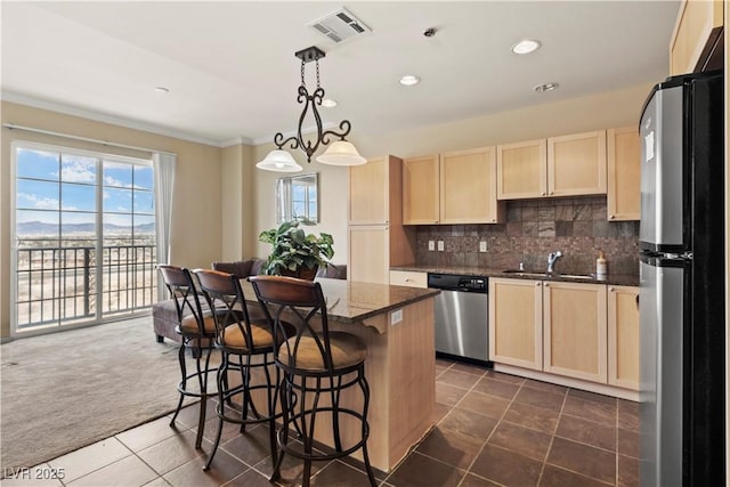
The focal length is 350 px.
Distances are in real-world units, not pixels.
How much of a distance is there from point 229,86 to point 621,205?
12.9 ft

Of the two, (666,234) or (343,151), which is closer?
(666,234)

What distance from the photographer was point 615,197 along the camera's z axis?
3002 millimetres

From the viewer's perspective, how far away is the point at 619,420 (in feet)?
8.11

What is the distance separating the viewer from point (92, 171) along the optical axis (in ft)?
16.1

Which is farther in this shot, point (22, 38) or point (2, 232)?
point (2, 232)

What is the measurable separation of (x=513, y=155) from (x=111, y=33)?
3.45 meters

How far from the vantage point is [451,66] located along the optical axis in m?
2.96

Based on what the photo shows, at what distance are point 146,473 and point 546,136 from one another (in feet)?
14.0

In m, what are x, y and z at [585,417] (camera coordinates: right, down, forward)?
(1.57, 1.24, 2.51)

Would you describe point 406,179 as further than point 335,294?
Yes

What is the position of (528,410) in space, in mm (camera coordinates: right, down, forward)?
(1219, 1240, 2627)

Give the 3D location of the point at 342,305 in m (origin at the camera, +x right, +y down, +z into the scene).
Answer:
(-0.12, 0.33, 1.87)

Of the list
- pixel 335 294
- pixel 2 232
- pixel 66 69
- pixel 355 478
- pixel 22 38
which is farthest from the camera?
pixel 2 232

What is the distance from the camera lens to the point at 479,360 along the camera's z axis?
3465mm

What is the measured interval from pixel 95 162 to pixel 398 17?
4.76 m

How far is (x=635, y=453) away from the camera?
2.07 metres

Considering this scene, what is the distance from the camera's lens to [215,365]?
11.3ft

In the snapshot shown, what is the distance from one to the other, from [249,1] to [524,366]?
3539 millimetres

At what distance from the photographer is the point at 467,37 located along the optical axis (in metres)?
2.53

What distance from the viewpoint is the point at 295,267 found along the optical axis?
2.29 m

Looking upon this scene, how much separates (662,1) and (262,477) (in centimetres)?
355

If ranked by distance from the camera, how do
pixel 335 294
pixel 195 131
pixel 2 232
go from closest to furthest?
1. pixel 335 294
2. pixel 2 232
3. pixel 195 131
